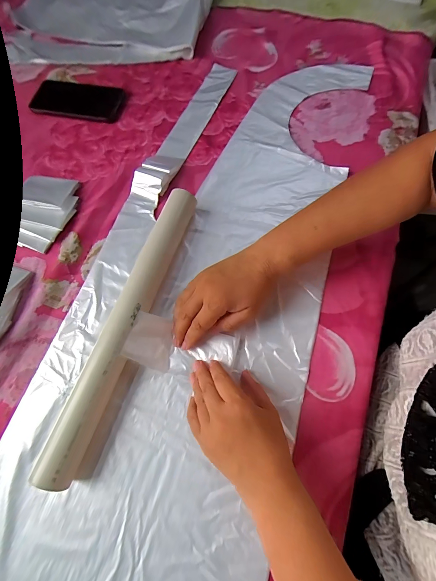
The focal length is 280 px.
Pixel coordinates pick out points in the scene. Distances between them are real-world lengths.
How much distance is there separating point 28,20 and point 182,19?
12.76 inches

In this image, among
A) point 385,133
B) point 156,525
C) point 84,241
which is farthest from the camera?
point 385,133

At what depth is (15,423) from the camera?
31.0 cm

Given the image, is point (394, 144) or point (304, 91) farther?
point (304, 91)

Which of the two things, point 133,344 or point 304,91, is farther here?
point 304,91

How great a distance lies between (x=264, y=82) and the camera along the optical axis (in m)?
0.488

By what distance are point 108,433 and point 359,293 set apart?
13.14 inches

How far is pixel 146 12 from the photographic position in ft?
1.800

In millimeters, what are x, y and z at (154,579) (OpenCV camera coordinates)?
(-58, 264, 252)

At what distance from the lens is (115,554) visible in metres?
0.264

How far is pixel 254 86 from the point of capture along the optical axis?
487 mm

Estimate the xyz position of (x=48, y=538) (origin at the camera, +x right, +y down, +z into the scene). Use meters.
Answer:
(-0.165, 0.241, 0.268)

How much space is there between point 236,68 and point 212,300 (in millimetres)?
473

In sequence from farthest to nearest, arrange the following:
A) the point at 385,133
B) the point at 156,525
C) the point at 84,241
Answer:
the point at 385,133, the point at 84,241, the point at 156,525

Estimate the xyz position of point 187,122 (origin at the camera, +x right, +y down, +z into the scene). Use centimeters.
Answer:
(-5.0, -27.5, 45.3)

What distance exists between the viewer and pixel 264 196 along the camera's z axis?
403mm

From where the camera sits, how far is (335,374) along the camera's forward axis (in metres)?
0.316

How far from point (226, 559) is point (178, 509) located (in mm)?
60

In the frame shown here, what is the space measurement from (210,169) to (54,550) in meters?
0.488

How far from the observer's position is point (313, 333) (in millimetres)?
331

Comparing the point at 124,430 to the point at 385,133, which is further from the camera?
the point at 385,133

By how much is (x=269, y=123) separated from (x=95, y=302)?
0.387m

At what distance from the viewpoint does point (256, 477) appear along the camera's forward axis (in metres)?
0.230
